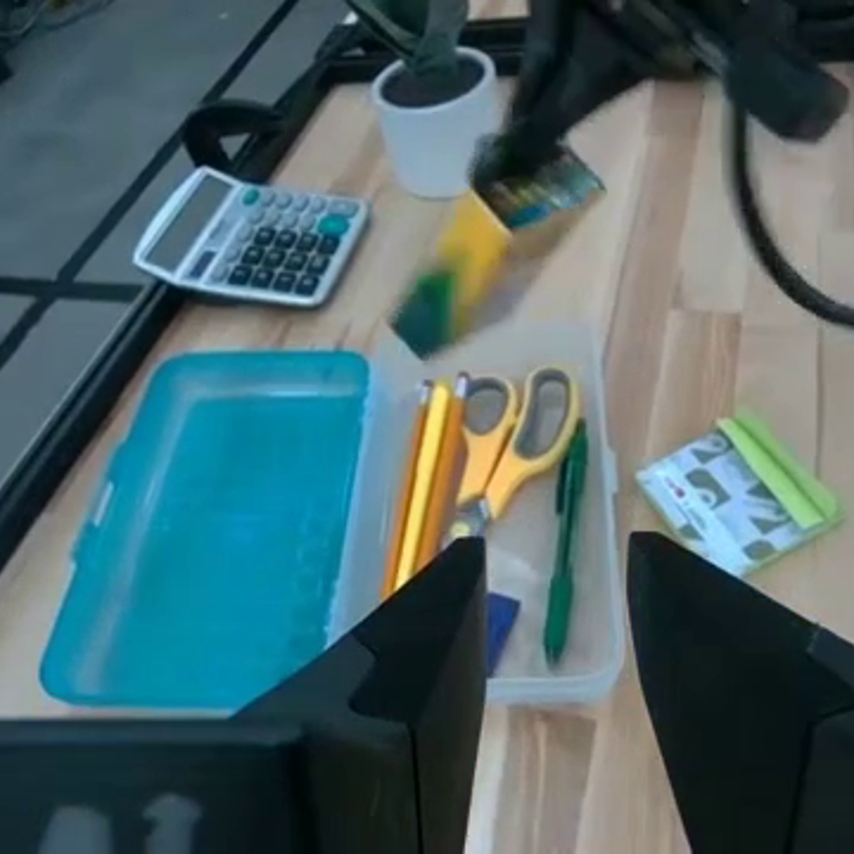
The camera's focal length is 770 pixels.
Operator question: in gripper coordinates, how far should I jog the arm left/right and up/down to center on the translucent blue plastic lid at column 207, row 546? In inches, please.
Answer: 6.6 in to the left; 6.1 in down
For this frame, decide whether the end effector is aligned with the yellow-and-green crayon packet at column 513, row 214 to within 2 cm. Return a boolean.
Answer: False
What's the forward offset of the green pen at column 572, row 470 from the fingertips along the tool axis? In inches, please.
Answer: 11.1 in
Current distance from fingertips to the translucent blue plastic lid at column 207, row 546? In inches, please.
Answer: 14.6 in
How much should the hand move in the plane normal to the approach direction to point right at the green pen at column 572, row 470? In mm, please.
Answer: 37 mm to the right; 102 mm down
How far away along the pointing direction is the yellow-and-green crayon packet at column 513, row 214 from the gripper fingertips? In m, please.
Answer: 0.230 m
